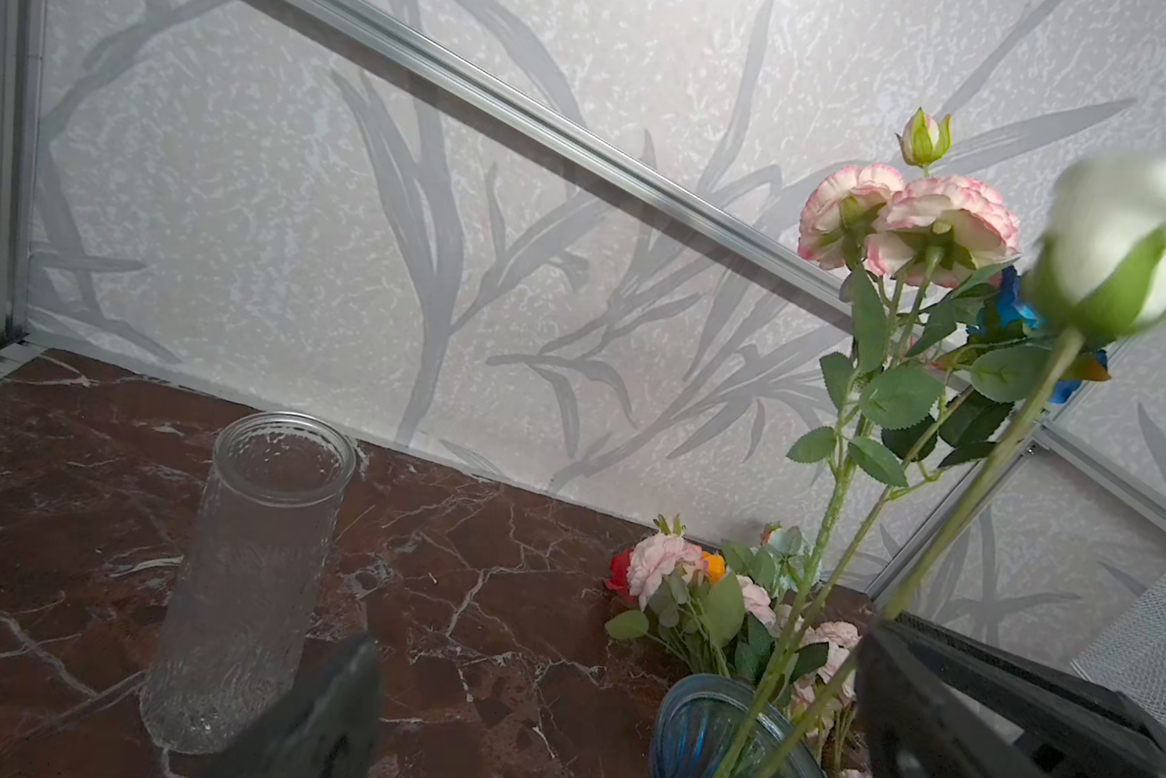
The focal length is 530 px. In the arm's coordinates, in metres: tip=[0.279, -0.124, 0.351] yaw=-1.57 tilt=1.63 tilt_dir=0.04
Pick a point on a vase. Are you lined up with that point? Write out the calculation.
Vase: at (705, 705)
Spot straight below the gripper: below the picture
Error right in the picture ~ 0.124 m
Error up in the picture ~ 0.118 m
Picture right, in the arm's axes = (cos(yaw), sin(yaw)) = (cos(-1.57), sin(-1.57)) = (0.001, -1.000)
Picture up, in the arm's axes = (-sin(yaw), cos(yaw)) = (1.000, 0.001)
Move = error right * picture right + error up * picture up = 0.124 * (0.001, -1.000) + 0.118 * (1.000, 0.001) = (0.118, -0.124) m
New position = tip + move = (0.279, -0.124) + (0.118, -0.124) = (0.397, -0.248) m
Distance to move = sqrt(0.118**2 + (-0.124)**2) = 0.171 m
Lined up (within 0.02 m)? 0.171 >= 0.02, so no
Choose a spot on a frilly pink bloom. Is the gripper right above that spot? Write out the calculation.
Frilly pink bloom: at (866, 183)
Spot straight below the gripper: below the picture
Error right in the picture ~ 0.123 m
Error up in the picture ~ 0.294 m
Picture right, in the arm's axes = (cos(yaw), sin(yaw)) = (cos(-1.57), sin(-1.57)) = (0.001, -1.000)
Picture up, in the arm's axes = (-sin(yaw), cos(yaw)) = (1.000, 0.001)
Move = error right * picture right + error up * picture up = 0.123 * (0.001, -1.000) + 0.294 * (1.000, 0.001) = (0.294, -0.123) m
New position = tip + move = (0.279, -0.124) + (0.294, -0.123) = (0.573, -0.247) m
Distance to move = sqrt(0.294**2 + (-0.123)**2) = 0.319 m
Lined up (within 0.02 m)? 0.319 >= 0.02, so no
